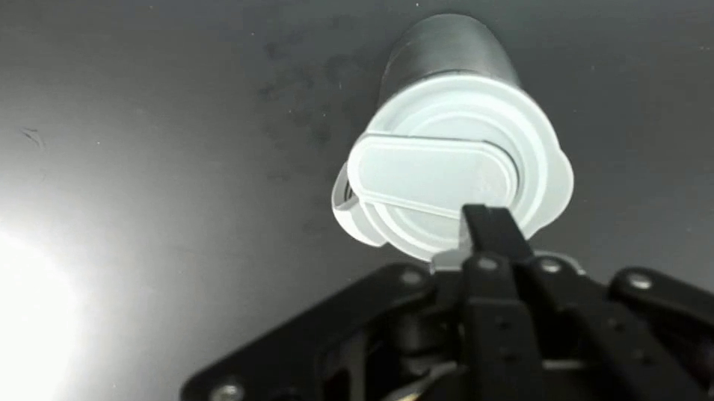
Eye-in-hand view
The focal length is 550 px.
the point at (163, 375) distance from lens	62.7 cm.
the point at (164, 243) distance from lens	55.5 cm.
the point at (315, 241) distance from lens	53.2 cm.
the point at (654, 282) distance from lens	11.7 cm.
the point at (235, 227) distance from lens	53.7 cm.
the point at (313, 113) distance from lens	47.9 cm.
